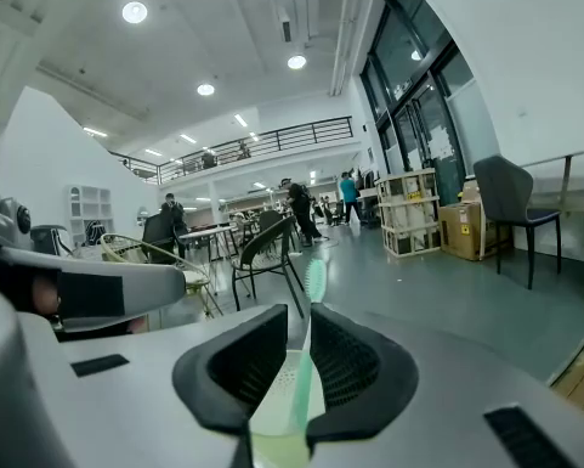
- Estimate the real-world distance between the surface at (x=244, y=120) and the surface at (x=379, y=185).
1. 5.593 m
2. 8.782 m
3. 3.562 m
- 1. 5.593 m
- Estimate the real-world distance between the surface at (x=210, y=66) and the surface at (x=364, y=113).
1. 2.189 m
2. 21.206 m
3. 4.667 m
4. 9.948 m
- 3. 4.667 m
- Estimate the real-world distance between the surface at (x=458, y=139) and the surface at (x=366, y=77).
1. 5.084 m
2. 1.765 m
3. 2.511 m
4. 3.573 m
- 4. 3.573 m
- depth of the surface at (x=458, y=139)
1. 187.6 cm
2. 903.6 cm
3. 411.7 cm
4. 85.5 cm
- 1. 187.6 cm
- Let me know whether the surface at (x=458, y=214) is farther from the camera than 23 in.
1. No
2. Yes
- 2. Yes
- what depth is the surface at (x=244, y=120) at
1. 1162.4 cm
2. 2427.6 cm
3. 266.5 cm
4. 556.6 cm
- 4. 556.6 cm
